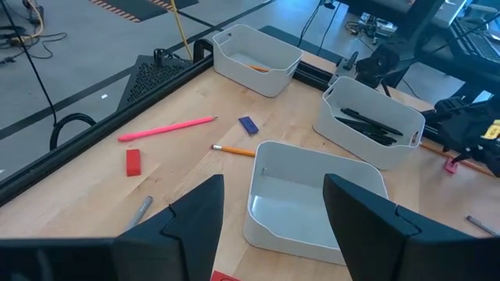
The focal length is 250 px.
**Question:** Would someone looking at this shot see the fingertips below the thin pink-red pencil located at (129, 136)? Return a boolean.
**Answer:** True.

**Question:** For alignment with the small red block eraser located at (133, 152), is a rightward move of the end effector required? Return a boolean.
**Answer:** false

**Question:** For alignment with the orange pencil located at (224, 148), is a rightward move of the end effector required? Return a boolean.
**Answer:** false

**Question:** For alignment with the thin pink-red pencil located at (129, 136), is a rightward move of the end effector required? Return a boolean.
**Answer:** false

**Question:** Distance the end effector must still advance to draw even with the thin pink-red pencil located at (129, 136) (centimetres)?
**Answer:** 31.7 cm more.

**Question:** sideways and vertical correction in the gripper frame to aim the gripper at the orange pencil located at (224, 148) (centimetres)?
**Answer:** The gripper should go 6.1 cm left and 11.2 cm down.

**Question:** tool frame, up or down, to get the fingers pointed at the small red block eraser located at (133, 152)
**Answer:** Move the gripper down.

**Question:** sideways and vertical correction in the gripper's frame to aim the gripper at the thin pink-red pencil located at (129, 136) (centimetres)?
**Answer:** You'd move 22.4 cm left and 8.4 cm down.

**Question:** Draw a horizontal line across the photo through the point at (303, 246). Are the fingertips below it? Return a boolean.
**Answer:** False.

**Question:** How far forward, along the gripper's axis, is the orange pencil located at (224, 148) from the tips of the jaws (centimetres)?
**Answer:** Something like 33.5 cm.

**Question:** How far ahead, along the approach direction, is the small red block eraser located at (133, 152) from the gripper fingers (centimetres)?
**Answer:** 28.8 cm forward.

